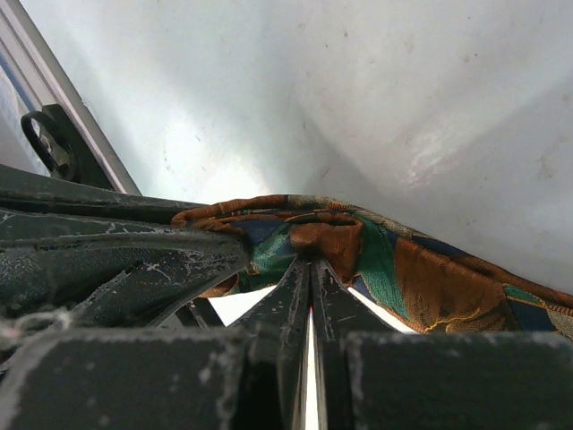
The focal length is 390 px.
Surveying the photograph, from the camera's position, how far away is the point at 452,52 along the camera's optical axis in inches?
4.05

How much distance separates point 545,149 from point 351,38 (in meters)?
0.066

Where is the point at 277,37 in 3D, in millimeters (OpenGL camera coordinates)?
(-3, 65, -140)

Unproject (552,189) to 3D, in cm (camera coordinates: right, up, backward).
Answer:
(7.1, 0.7, -9.8)

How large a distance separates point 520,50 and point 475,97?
15 millimetres

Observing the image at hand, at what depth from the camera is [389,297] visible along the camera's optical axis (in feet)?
0.437

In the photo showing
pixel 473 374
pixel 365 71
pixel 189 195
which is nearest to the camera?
pixel 473 374

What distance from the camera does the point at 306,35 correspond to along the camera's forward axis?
0.132 meters

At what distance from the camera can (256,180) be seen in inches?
6.94

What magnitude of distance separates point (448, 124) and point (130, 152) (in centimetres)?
20.0

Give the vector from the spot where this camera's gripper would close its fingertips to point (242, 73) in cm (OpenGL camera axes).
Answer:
(-2.7, 7.6, -1.0)

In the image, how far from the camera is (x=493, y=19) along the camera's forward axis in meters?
0.093

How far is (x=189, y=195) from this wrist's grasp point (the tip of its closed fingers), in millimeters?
99

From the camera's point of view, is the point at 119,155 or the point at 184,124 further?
the point at 119,155

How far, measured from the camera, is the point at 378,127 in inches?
4.97

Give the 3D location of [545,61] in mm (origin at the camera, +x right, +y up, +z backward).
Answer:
(63, 38, -89)

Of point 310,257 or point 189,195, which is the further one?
point 189,195

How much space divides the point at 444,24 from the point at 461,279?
7.3 cm

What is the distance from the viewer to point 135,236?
0.114 metres

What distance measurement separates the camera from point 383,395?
0.101ft

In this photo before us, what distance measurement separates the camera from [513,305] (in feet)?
0.345

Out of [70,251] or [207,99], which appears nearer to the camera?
[70,251]

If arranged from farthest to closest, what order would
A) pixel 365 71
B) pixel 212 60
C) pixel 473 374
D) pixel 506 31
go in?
1. pixel 212 60
2. pixel 365 71
3. pixel 506 31
4. pixel 473 374

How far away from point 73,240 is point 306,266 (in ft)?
0.222

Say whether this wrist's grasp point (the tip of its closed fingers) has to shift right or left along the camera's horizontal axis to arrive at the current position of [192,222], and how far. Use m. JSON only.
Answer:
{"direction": "left", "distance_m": 0.040}

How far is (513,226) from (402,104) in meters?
0.049

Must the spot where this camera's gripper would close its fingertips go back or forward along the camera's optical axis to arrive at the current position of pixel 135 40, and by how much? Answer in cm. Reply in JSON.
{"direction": "forward", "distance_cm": 5.1}
